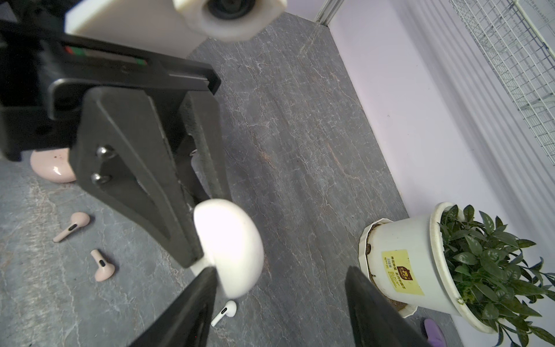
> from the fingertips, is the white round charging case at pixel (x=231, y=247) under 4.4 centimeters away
yes
